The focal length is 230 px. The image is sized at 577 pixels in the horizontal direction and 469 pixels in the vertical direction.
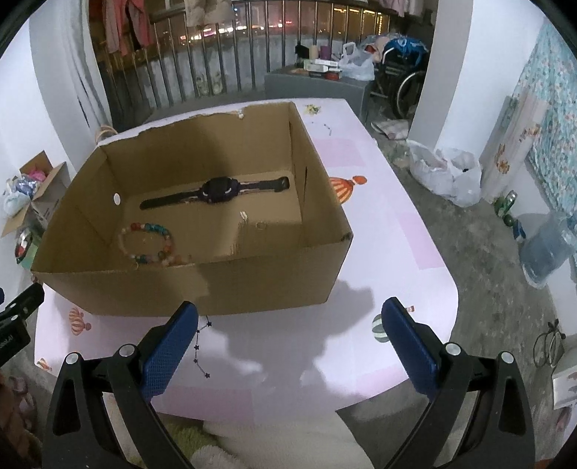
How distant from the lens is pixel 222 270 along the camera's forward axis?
0.434 feet

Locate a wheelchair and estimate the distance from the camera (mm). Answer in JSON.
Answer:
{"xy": [405, 80], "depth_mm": 1144}

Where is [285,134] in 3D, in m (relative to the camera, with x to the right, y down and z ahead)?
(-0.003, -0.138, 0.291)

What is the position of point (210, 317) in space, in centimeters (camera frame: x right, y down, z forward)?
(-7.9, 8.4, 21.0)

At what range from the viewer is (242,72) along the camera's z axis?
1.761 m

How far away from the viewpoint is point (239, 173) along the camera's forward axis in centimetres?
33.0

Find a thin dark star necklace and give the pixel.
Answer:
[196, 347]

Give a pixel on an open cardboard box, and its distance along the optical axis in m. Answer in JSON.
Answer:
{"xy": [254, 284], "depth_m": 0.155}

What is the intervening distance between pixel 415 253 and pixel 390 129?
141.1cm

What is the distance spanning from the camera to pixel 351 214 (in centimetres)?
29.0

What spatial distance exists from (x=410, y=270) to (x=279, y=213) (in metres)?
0.176

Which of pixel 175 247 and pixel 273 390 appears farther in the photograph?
pixel 175 247

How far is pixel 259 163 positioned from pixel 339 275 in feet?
0.644

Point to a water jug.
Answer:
[546, 250]

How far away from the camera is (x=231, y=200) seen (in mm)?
303

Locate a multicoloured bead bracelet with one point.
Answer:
[150,243]

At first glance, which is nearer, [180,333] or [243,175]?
[180,333]

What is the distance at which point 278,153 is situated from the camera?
314 mm

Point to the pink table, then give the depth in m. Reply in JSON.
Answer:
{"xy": [394, 232], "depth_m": 0.273}

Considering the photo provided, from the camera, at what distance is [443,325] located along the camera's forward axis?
200mm

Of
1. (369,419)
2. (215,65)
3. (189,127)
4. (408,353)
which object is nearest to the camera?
(408,353)

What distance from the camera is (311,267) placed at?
5.81 inches

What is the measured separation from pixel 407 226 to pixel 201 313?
27.2cm
